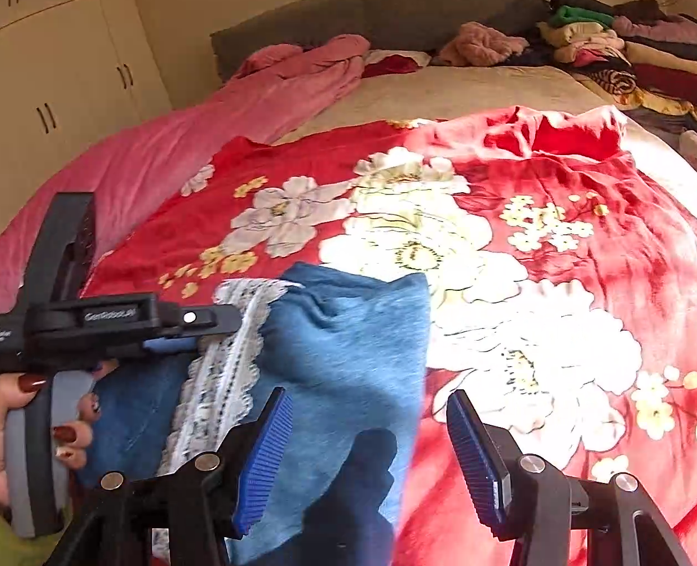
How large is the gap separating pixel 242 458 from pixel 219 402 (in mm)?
126

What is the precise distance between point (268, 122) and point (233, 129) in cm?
11.3

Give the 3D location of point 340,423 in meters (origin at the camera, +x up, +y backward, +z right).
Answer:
(-0.073, -0.167, -0.005)

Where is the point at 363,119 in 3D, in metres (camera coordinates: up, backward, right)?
(0.404, -0.769, 0.032)

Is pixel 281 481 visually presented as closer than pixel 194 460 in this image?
No

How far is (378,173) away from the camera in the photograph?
1.350ft

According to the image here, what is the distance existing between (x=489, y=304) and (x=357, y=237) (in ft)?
0.47

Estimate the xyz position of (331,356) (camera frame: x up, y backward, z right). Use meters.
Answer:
(-0.042, -0.193, -0.010)

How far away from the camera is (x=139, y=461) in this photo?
18.6 cm

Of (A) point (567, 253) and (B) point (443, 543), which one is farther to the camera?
(A) point (567, 253)

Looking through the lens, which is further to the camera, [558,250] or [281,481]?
[558,250]

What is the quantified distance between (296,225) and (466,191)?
0.615 feet

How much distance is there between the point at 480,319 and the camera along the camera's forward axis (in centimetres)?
21.0

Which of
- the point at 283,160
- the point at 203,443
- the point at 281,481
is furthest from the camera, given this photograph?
the point at 283,160

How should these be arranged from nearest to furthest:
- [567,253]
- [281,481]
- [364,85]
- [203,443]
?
[281,481] → [203,443] → [567,253] → [364,85]

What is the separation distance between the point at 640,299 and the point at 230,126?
0.82m

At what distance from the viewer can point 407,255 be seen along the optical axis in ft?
0.95

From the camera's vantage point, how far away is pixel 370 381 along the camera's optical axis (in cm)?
17.9

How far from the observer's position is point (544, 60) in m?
1.17

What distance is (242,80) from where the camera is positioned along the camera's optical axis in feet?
3.63

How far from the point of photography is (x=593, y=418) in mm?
139

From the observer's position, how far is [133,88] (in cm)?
199.2

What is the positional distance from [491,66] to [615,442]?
162.6 cm
